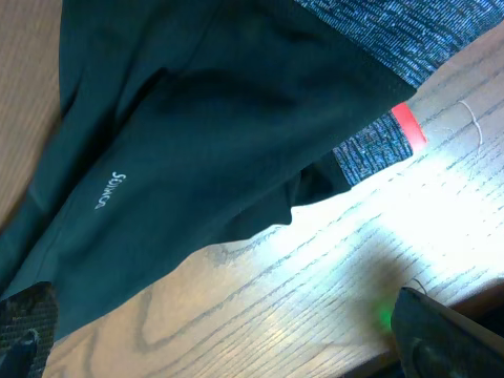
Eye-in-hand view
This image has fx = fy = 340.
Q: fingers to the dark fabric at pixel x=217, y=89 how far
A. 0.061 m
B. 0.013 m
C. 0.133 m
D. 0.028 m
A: C.
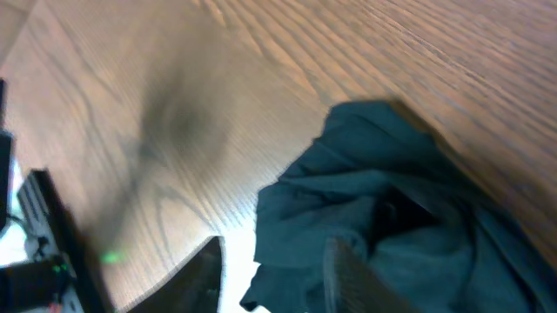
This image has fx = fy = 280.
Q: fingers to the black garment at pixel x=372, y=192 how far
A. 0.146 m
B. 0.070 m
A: A.
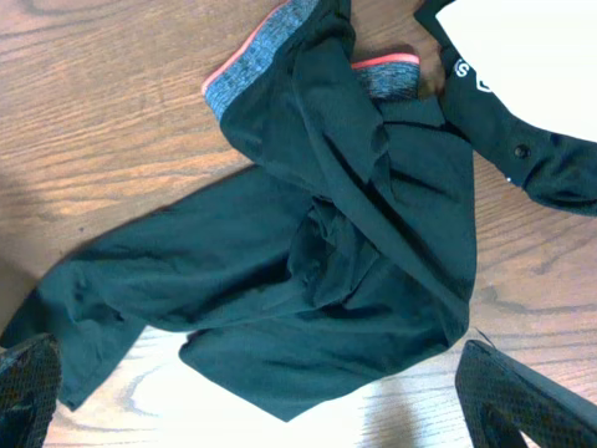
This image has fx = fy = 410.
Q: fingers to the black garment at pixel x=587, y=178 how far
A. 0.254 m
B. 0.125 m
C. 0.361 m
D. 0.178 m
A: C.
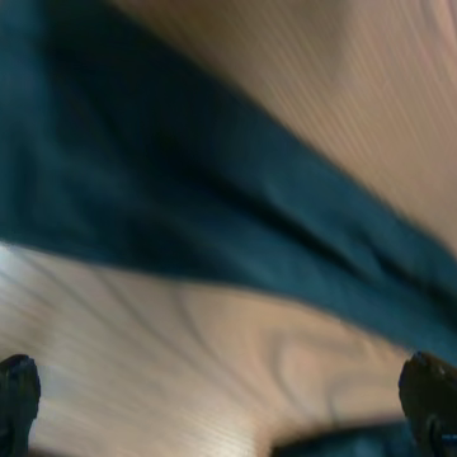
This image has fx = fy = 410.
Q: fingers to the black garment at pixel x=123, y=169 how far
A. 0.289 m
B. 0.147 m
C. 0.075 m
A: B.
